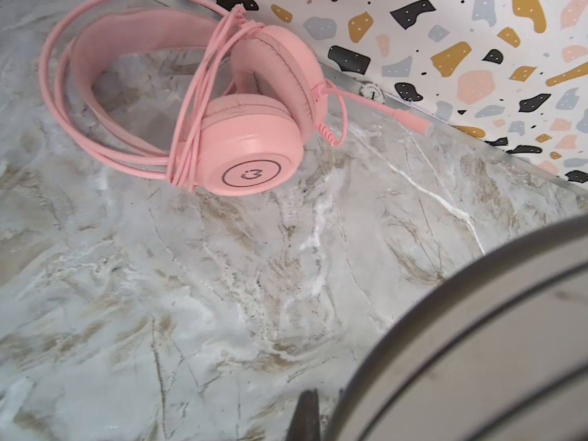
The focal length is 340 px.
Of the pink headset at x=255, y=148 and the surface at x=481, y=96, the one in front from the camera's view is the pink headset at x=255, y=148.
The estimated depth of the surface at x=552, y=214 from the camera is 53 centimetres.
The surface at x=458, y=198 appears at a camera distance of 46 centimetres.
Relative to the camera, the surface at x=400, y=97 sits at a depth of 48 centimetres.
